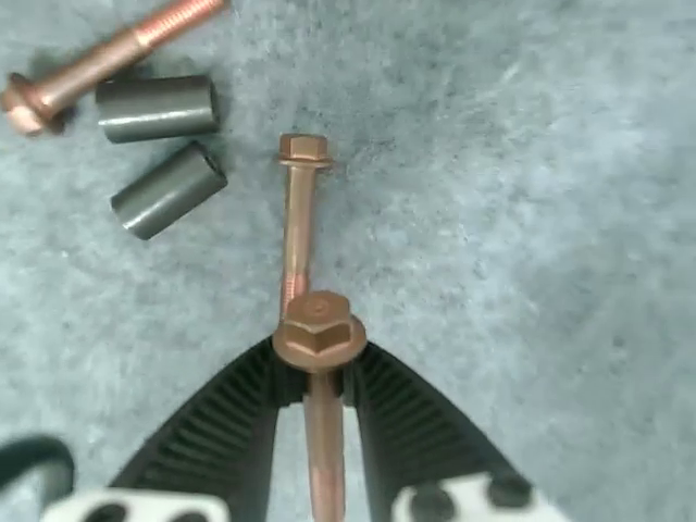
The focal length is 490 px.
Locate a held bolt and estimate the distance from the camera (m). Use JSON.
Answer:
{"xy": [318, 330], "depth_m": 0.116}

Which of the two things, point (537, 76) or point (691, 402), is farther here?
point (691, 402)

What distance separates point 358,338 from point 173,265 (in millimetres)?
90

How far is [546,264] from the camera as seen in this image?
195 mm

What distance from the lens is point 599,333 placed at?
0.679 feet

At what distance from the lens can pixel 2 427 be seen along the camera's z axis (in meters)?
0.19

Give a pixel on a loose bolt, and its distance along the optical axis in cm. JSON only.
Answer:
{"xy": [296, 218], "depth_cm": 17.0}

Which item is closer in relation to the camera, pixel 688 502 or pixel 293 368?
pixel 293 368

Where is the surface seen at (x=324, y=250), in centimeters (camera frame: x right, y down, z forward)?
(-0.8, -0.4, 18.4)

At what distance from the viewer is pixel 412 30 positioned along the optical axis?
16.6 centimetres

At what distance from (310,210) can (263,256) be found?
27 millimetres

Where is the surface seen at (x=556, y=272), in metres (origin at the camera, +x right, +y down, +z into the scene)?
(0.084, 0.005, 0.197)

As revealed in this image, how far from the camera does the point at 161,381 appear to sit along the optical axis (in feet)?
0.63

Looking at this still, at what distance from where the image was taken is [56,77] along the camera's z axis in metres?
0.15

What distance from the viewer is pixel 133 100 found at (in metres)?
0.15

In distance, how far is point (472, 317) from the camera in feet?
0.65

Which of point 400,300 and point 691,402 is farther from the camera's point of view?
point 691,402

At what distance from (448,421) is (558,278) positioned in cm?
12.5
